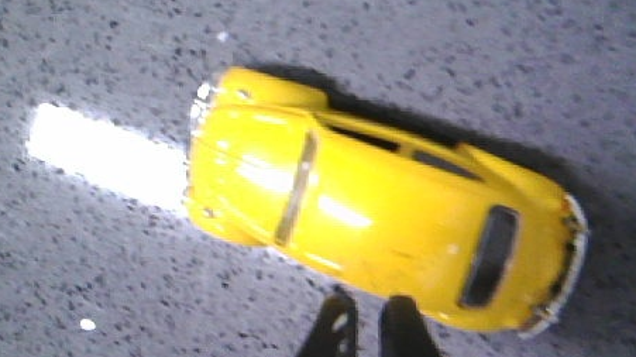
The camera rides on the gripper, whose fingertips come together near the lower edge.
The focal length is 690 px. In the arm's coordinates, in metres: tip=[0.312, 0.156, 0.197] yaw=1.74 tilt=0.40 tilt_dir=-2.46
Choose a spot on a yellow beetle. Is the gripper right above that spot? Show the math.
Yellow beetle: pixel (391, 210)
Where the gripper would land: (404, 288)
Error right in the picture ≈ -0.003 m
Error up in the picture ≈ 0.019 m
Picture right, in the arm's axes = (cos(yaw), sin(yaw)) = (cos(1.74), sin(1.74)) = (-0.168, 0.986)
Picture up, in the arm's axes = (-sin(yaw), cos(yaw)) = (-0.986, -0.168)
Move = error right × picture right + error up × picture up = -0.003 × (-0.168, 0.986) + 0.019 × (-0.986, -0.168) = (-0.018, -0.006) m
New position = tip + move = (0.312, 0.156) + (-0.018, -0.006) = (0.294, 0.150) m
Distance to move = √((-0.018)² + (-0.006)²) = 0.019 m
Lined up (within 0.02 m)? 0.019 < 0.02, so yes
